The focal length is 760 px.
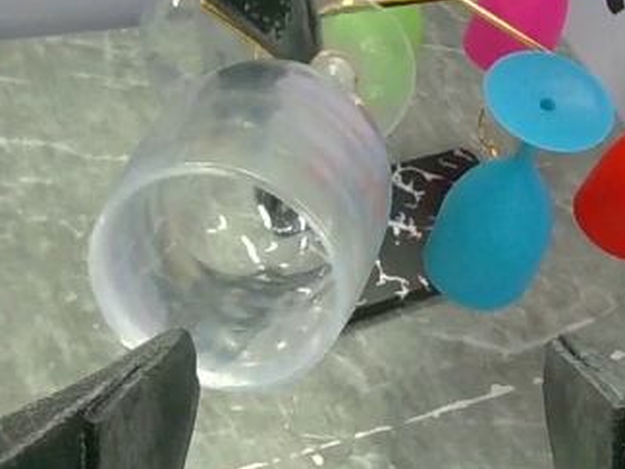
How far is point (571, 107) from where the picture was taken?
1.354 ft

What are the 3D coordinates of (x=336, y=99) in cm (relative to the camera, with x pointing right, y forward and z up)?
(0.7, 22.1, 3.9)

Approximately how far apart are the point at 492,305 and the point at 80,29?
588 mm

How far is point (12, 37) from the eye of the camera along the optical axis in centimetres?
85.8

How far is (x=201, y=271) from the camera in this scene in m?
0.21

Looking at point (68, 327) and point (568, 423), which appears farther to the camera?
point (68, 327)

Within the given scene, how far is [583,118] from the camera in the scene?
407mm

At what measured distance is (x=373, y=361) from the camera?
625 mm

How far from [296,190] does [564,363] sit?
81mm

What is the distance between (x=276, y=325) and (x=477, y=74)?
0.70 meters

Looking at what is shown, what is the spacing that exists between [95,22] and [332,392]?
51.7 cm

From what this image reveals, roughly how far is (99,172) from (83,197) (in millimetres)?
31

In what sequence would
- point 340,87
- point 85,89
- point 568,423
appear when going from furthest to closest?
point 85,89 > point 340,87 > point 568,423

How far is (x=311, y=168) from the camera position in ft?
0.64

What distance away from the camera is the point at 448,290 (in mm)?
524

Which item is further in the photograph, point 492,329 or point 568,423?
point 492,329

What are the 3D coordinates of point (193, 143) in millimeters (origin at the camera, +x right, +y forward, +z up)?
(-29, 194, 22)

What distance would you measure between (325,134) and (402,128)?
59.5 centimetres

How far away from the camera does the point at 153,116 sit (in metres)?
0.77

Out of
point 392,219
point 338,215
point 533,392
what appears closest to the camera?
point 338,215

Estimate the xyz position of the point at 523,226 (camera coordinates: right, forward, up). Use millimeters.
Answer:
(134, 470, 5)

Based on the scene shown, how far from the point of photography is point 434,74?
0.84 m

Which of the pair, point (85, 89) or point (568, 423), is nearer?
point (568, 423)
